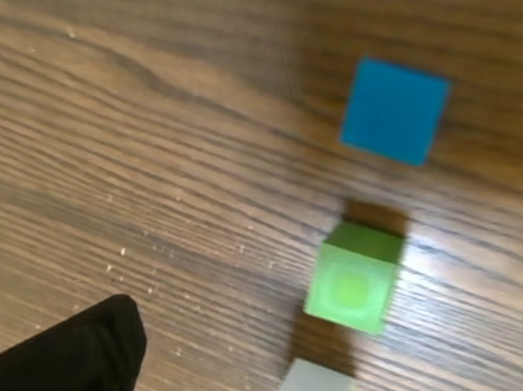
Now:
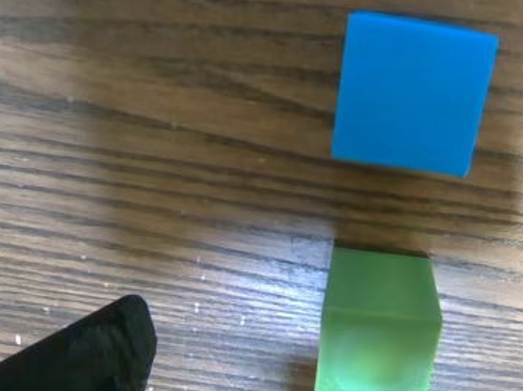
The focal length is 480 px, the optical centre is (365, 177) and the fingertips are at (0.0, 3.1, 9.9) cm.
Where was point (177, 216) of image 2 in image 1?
[243, 180]
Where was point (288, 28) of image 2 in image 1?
[332, 68]
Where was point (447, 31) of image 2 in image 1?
[417, 77]
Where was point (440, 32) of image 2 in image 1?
[412, 78]
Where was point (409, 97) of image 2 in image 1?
[389, 114]
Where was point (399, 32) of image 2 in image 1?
[388, 75]
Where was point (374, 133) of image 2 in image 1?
[366, 133]
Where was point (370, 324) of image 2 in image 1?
[350, 259]
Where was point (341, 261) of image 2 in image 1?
[343, 228]
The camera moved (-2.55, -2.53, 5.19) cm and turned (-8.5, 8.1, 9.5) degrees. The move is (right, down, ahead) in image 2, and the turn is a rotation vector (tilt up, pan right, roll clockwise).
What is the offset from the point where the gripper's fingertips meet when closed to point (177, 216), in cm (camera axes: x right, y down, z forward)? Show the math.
Match in image 1: (243, 180)
Lens distortion: small
Corrected for the turn = (243, 180) rotated by (8.5, -8.1, -9.5) degrees = (163, 134)
Shift in y = 134 - 216 = -82 px
Pixels from centre = 134 - 177 = -43 px
Depth = (focal length * move down - pixels from centre * move ahead) / shift = (480 * (-2.53) - (-43) * 5.19) / (-82) = (-1214.4 - (-223.17)) / (-82) = -991.23 / (-82) = 12.1 cm
Right of the camera = (x - centre x) * depth / focal length = (177 - 365) * 12.1 / 480 = -4.7 cm
Down from the camera = (y - centre y) * depth / focal length = (216 - 177) * 12.1 / 480 = 1.0 cm
From the fingertips = (right, down, depth) - fingertips = (-4.7, 1.0, 12.1) - (0.0, 3.1, 9.9) = (-4.7, -2.1, 2.2) cm
Is that point where the fingertips would close? no
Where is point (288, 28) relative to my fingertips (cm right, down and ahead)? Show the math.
Match in image 1: (332, 68)
Lens distortion: small
Corrected for the turn = (332, 68) rotated by (8.5, -8.1, -9.5) degrees = (235, 0)
Shift in x = 235 - 288 = -53 px
Pixels from centre = 235 - 365 = -130 px
Depth = (focal length * move right - pixels from centre * move ahead) / shift = (480 * (-2.55) - (-130) * 5.19) / (-53) = (-1224 - (-674.7)) / (-53) = -549.3 / (-53) = 10.4 cm
Right of the camera = (x - centre x) * depth / focal length = (288 - 365) * 10.4 / 480 = -1.7 cm
Down from the camera = (y - centre y) * depth / focal length = (28 - 177) * 10.4 / 480 = -3.2 cm
From the fingertips = (right, down, depth) - fingertips = (-1.7, -3.2, 10.4) - (0.0, 3.1, 9.9) = (-1.7, -6.3, 0.5) cm
Is that point where the fingertips would close? no
